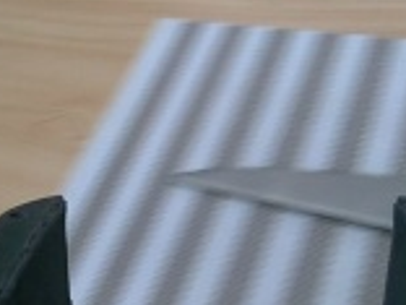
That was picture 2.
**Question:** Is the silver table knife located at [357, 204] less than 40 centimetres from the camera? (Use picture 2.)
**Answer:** Yes

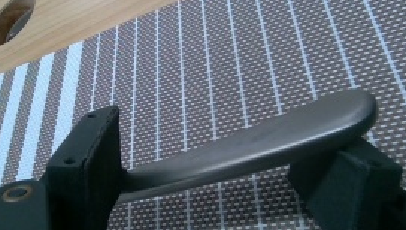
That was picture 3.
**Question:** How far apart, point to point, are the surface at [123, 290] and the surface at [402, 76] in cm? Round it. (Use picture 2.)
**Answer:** 14

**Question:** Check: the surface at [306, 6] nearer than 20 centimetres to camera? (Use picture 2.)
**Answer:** No

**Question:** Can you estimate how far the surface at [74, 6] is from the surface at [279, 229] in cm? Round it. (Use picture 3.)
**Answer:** 18

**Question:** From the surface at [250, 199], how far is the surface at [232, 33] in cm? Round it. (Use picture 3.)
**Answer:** 7

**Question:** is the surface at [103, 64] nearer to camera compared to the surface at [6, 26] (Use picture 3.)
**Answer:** Yes

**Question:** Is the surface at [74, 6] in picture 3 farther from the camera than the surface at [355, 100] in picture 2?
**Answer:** No

